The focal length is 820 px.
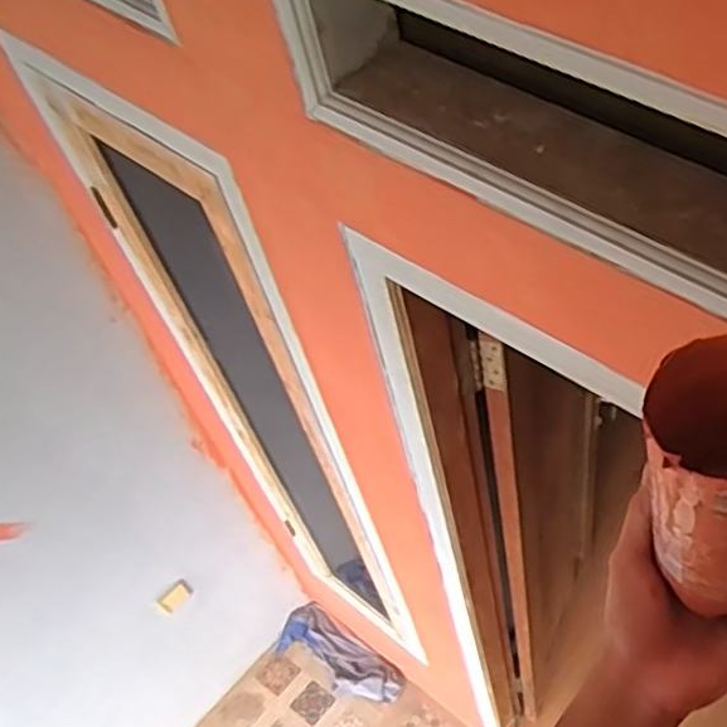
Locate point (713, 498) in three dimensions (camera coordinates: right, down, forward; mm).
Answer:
(150, 57, 328)

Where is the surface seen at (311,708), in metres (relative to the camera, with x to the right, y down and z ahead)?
(-0.163, 1.058, 2.446)

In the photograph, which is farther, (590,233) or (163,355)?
(163,355)

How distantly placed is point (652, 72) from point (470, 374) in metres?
0.61

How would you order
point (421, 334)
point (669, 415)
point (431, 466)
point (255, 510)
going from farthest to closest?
point (255, 510), point (431, 466), point (421, 334), point (669, 415)

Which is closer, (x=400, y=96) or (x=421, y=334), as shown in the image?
(x=400, y=96)

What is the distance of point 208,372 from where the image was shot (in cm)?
173.5

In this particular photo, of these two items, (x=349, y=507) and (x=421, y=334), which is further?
(x=349, y=507)

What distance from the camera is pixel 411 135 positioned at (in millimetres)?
695

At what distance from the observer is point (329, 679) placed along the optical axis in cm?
244.9

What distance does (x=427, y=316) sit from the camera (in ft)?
3.10

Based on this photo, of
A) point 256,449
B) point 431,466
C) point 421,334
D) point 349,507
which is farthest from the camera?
point 256,449

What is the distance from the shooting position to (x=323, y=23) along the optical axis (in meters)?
0.69

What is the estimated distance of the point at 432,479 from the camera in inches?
46.62

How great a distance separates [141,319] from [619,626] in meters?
1.44

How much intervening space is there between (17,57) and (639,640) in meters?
1.09

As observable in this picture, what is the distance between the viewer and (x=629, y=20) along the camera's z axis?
1.619 ft

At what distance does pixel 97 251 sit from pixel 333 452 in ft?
1.81

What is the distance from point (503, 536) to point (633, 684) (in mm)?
1015

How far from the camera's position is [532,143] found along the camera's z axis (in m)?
0.65

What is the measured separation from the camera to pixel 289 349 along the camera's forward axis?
1.26 meters

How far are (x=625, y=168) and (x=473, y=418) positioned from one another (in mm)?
607

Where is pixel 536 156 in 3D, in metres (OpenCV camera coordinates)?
(0.136, -0.158, 0.649)
